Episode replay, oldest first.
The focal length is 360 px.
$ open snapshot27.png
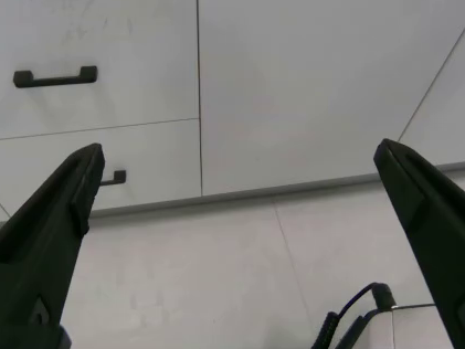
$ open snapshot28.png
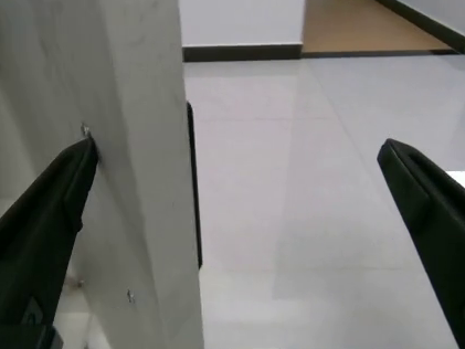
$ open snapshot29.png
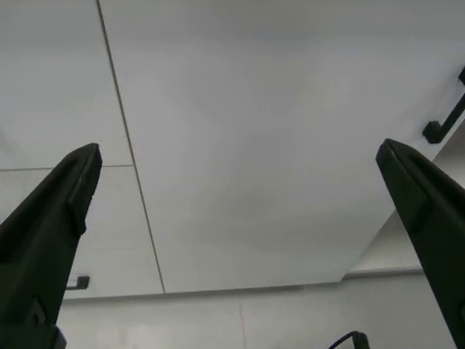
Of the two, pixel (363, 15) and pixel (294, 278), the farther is pixel (294, 278).
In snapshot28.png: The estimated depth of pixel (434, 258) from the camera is 10 cm.
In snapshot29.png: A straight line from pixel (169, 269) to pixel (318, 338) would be 40 cm long.
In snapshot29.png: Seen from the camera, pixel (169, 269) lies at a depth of 66 cm.
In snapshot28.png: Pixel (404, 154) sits 12 cm from the camera.
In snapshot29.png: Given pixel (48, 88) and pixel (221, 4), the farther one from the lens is pixel (48, 88).
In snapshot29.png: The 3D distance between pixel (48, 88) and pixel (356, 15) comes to 28 cm.
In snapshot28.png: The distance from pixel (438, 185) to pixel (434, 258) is 2 cm.
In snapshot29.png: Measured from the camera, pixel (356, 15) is 30 cm away.
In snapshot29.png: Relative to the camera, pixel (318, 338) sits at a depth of 82 cm.
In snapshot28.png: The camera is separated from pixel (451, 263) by 9 cm.
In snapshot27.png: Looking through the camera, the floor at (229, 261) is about 76 cm away.
